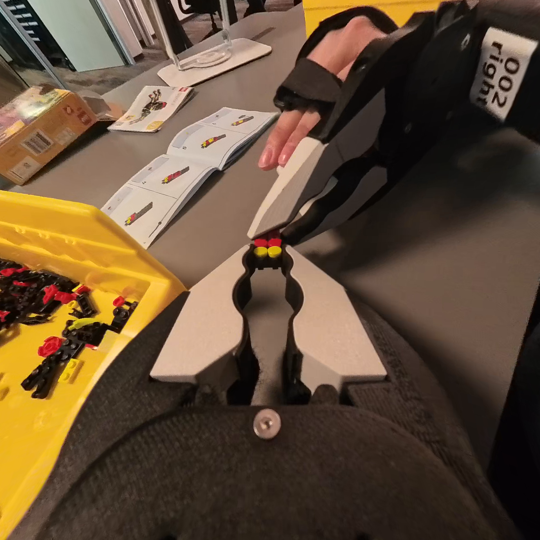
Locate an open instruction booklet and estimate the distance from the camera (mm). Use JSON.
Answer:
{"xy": [189, 169], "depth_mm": 271}

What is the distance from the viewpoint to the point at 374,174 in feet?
0.50

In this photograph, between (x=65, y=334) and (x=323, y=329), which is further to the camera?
(x=65, y=334)

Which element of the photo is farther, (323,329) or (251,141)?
(251,141)

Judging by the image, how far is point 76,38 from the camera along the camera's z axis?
306.5 centimetres

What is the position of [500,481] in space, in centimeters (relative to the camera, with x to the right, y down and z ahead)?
(11.3, 10.4, 11.1)

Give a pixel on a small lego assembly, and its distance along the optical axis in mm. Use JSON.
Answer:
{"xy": [267, 251], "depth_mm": 129}

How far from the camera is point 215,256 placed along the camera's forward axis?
20.9cm

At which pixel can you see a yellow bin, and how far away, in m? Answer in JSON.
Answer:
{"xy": [87, 233], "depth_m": 0.118}

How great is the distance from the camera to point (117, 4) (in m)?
2.85

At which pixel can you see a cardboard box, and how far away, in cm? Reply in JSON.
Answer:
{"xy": [38, 128], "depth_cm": 32.6}

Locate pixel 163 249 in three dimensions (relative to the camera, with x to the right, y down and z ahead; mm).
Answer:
(-106, -21, 225)

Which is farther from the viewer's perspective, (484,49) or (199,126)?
(199,126)

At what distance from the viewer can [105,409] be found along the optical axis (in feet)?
0.18

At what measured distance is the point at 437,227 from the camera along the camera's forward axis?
0.19 metres

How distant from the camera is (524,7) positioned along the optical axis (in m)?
0.11

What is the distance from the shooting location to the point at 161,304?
0.435 ft

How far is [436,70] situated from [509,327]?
0.517 feet

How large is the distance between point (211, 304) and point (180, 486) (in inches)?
2.09

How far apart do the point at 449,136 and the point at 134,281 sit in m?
0.34
